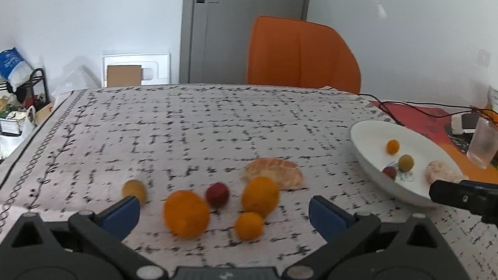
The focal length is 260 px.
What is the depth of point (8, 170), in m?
0.24
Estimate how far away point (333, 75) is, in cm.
87.7
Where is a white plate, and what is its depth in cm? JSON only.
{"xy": [370, 136], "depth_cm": 36.7}
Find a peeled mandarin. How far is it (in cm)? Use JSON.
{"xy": [185, 210], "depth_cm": 20.1}
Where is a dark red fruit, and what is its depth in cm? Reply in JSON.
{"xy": [217, 195], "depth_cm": 24.2}
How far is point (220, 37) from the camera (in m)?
1.66
